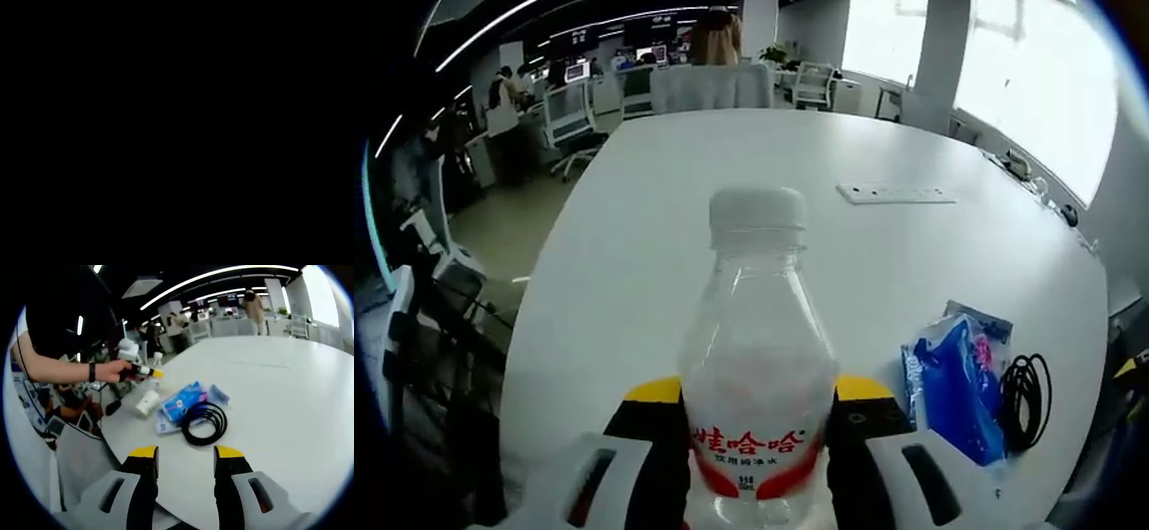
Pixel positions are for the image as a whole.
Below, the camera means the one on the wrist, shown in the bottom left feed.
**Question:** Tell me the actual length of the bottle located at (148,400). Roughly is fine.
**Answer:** 8 centimeters.

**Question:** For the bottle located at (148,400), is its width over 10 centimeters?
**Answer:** No.

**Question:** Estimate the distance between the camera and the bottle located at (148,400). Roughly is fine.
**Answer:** 36 centimeters.

